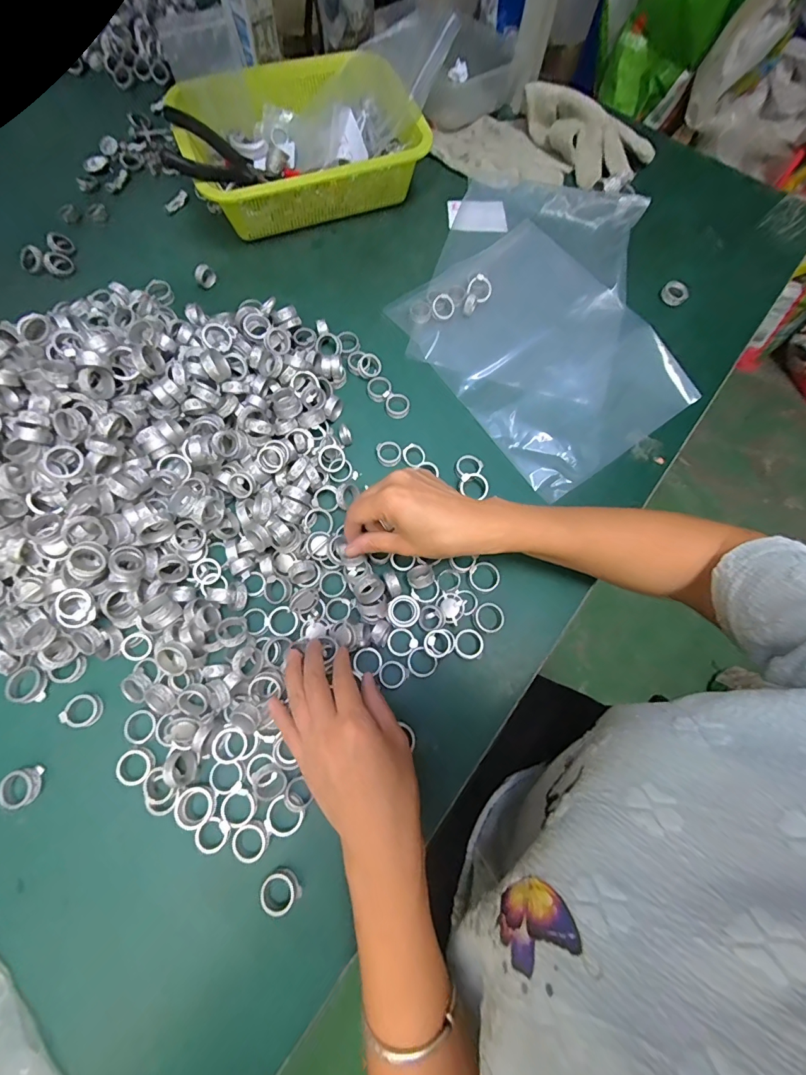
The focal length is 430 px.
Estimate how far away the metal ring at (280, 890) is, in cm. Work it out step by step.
Edge pixels: (280, 867), (280, 917)
Physical size ≈ 3.7 cm
Size in pixels = 917 − 867 = 50 px
Distance = focal length × physical size / size in pixels = 430 × 3.7 / 50 = 31.8 cm
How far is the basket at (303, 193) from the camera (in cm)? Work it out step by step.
Edge pixels: (194, 189), (431, 129)
Physical size ≈ 29.2 cm
Size in pixels = √((431 − 194)² + (189 − 129)²) = 244 px
Distance = focal length × physical size / size in pixels = 430 × 29.2 / 244 = 51.5 cm
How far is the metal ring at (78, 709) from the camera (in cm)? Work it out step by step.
Edge pixels: (58, 714), (102, 714)
Physical size ≈ 3.6 cm
Size in pixels = 102 − 58 = 44 px
Distance = focal length × physical size / size in pixels = 430 × 3.6 / 44 = 35.2 cm
